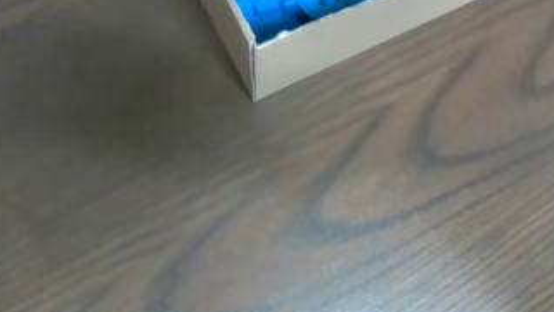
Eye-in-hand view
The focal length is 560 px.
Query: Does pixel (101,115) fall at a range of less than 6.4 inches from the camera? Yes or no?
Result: no
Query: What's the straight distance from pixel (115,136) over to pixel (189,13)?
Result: 4.0 inches
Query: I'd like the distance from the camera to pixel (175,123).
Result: 15.3 inches
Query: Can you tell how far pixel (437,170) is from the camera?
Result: 15.1 inches
